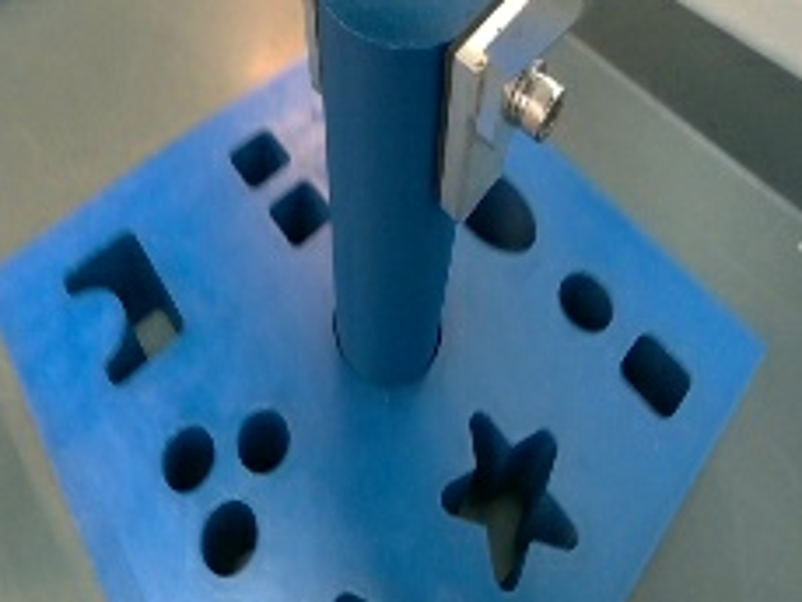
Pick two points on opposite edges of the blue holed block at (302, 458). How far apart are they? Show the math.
True size ≈ 22.8 cm
Edge pixels: (105, 590), (638, 235)
Size in the image = √((638 − 105)² + (590 − 235)²) = 640 px
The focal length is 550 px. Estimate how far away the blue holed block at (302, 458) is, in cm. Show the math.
Distance from the camera = focal length × true size / size in the image = 550 × 22.8 / 640 = 19.6 cm
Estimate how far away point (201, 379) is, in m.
0.203
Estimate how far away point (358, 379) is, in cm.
20.5
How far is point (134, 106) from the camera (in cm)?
33.9
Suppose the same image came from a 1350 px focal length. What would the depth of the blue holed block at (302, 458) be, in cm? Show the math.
Distance from the camera = focal length × true size / size in the image = 1350 × 22.8 / 640 = 48.1 cm
